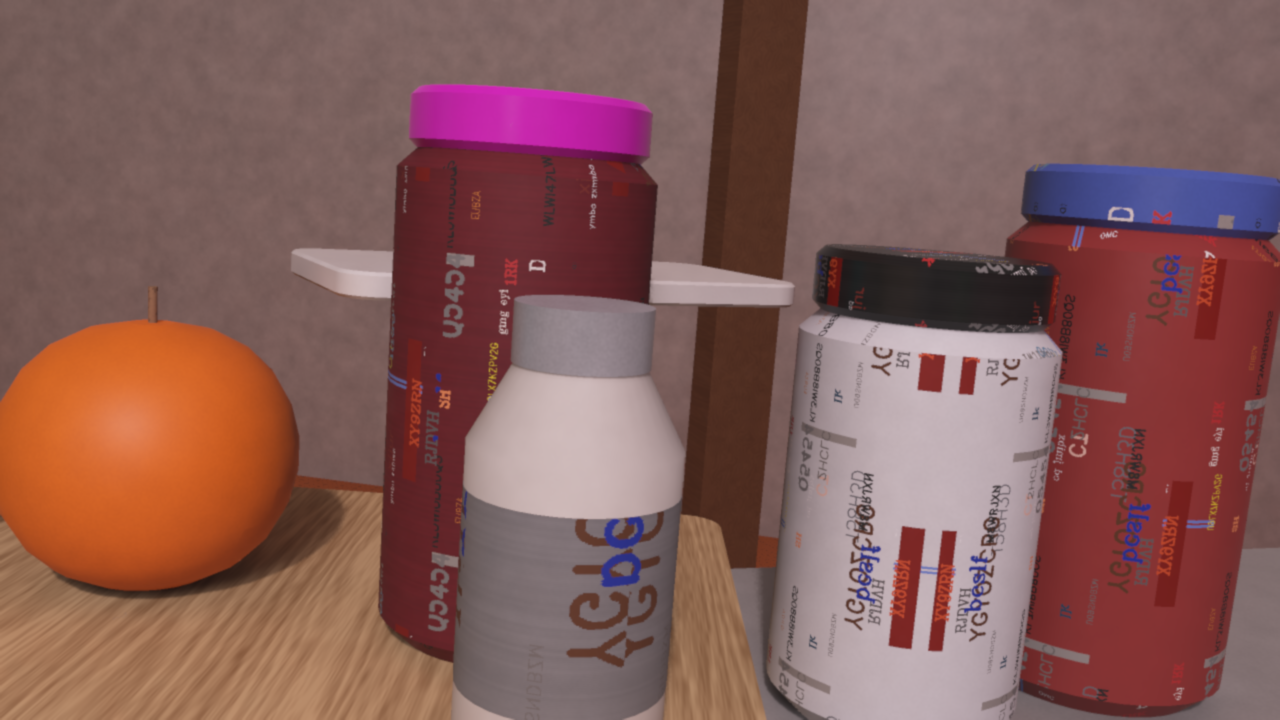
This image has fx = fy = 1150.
Roughly how far is the jar seen at column 1147, row 426 from the bottle seen at column 569, row 523 in the actual scene? No need to be exact.
0.15 m
camera to point column 238, row 272 longer than camera to the jar seen at column 1147, row 426?
Yes
how much further is point column 1222, row 604 than the bottle seen at column 569, row 523 from the cam
No need to be exact.
0.06 m
Which is closer to where the photo was taken from, point column 21, row 560 or point column 1178, row 333?
Point column 1178, row 333
